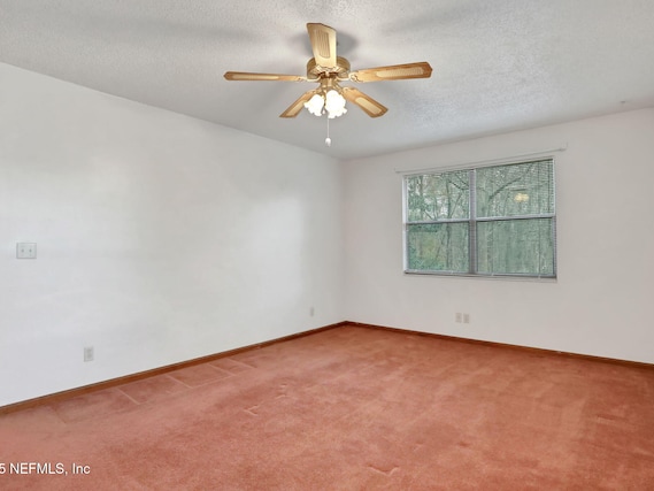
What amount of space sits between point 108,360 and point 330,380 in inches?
74.6

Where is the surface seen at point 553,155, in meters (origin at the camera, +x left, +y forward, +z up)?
(-2.41, 4.13, 0.96)

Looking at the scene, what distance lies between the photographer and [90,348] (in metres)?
3.21

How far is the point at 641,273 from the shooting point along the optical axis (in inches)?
144

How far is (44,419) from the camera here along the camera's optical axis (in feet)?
8.83

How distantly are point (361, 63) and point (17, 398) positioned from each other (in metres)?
3.42

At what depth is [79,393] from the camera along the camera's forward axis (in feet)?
10.2

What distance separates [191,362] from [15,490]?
6.53ft

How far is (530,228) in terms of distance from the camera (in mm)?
4328

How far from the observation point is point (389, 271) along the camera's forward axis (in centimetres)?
544

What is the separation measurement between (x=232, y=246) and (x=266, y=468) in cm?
263

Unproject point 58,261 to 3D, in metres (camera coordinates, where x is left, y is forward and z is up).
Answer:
(2.09, 3.05, -0.12)

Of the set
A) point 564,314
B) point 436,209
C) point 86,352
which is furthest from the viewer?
point 436,209

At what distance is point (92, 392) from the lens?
10.4 feet

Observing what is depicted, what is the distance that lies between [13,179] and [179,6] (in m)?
1.84

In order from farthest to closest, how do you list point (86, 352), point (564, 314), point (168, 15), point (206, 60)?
point (564, 314) → point (86, 352) → point (206, 60) → point (168, 15)

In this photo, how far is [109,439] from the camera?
2.40 meters

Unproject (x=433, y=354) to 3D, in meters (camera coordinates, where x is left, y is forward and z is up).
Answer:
(-1.16, 4.23, -1.19)

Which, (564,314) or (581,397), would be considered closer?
(581,397)

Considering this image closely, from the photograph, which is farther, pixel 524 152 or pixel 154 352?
pixel 524 152

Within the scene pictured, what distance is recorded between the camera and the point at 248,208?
4502 mm

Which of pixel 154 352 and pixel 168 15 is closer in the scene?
pixel 168 15

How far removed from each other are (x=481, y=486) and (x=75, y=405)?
282cm
